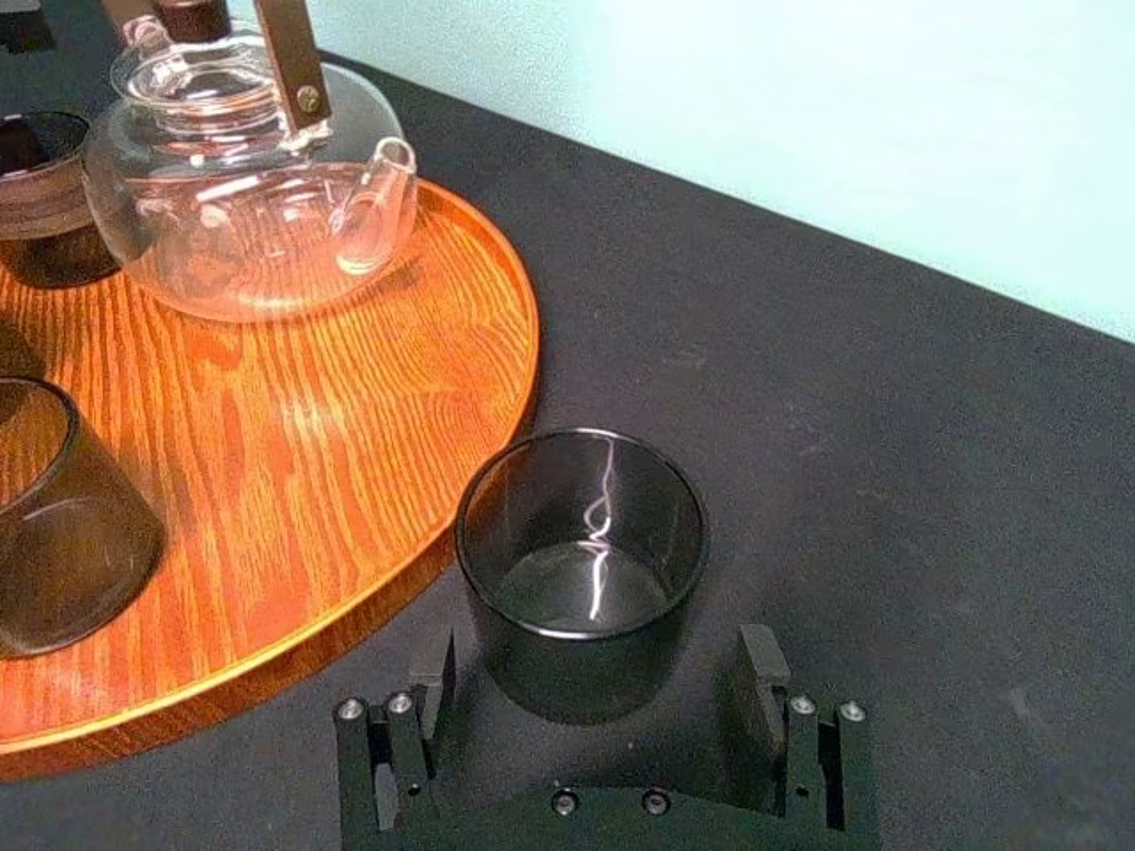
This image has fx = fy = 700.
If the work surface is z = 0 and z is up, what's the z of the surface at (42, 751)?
1.7 cm

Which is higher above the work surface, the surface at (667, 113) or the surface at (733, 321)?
the surface at (667, 113)

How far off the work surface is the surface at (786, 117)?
4.7 cm

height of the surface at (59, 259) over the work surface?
2.1 cm

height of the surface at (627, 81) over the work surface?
4.1 cm

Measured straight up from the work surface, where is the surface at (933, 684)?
0.0 cm

